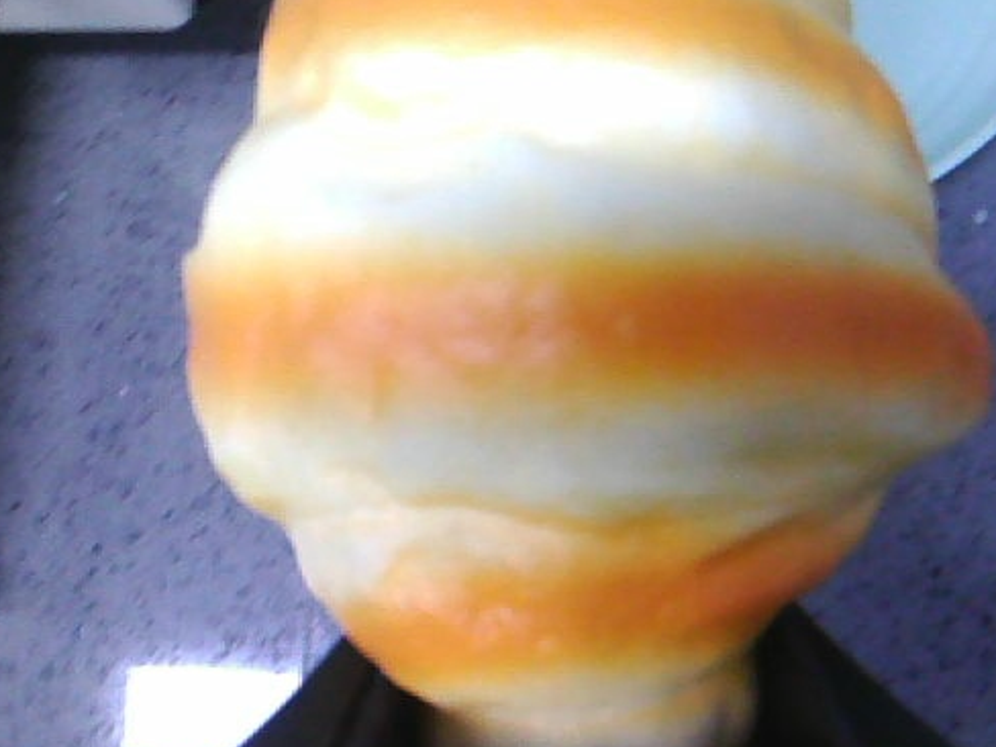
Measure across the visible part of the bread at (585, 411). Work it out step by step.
Physical size ~ 7.3 cm
Opposite edges: (196, 411), (982, 411)
Size in the image = 982 - 196 = 786 px
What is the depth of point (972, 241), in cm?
25.1
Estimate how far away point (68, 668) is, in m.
0.255
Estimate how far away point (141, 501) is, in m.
0.261
